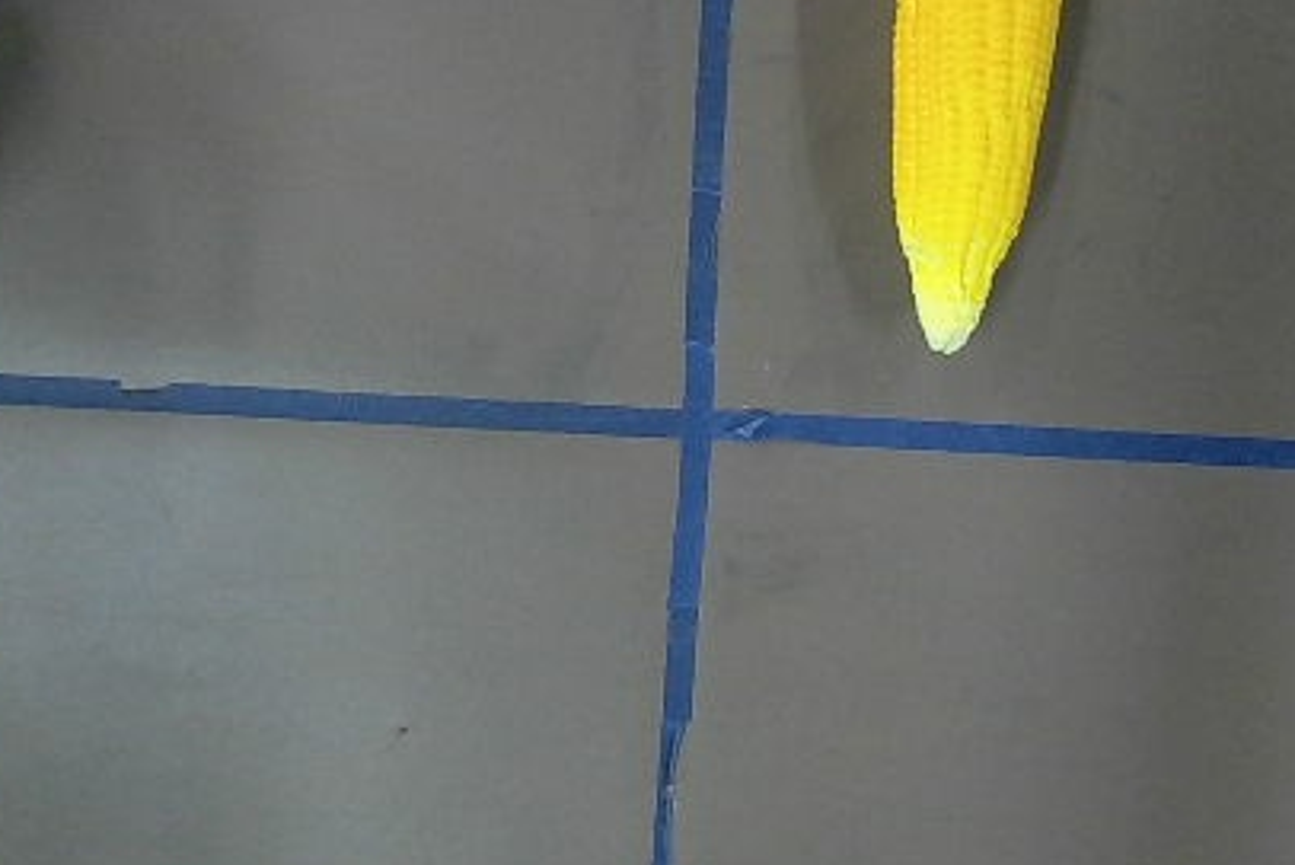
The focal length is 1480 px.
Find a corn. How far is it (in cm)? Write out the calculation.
Pixel: (980, 17)
Opposite edges: (894, 26), (1059, 36)
Size in pixels = sqrt((1059 - 894)**2 + (36 - 26)**2) = 165 px
True size ~ 4.9 cm
Depth = focal length * true size / size in pixels = 1480 * 4.9 / 165 = 44.0 cm
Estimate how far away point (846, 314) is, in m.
0.49
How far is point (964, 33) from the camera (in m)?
0.43
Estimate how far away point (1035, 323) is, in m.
0.49
